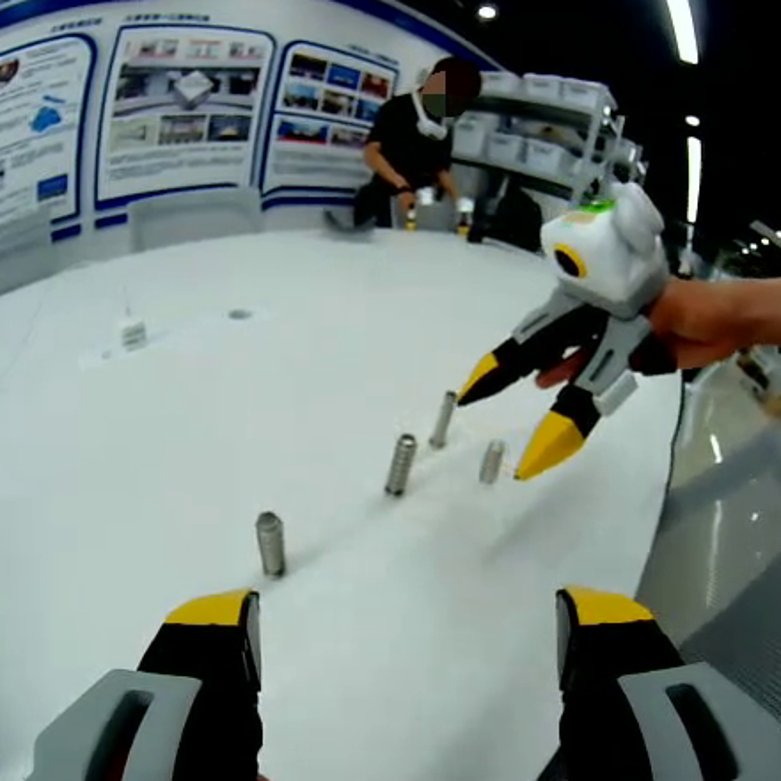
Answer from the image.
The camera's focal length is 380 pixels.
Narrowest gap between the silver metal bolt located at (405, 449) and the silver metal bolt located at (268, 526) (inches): 4.1
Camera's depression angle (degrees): 32
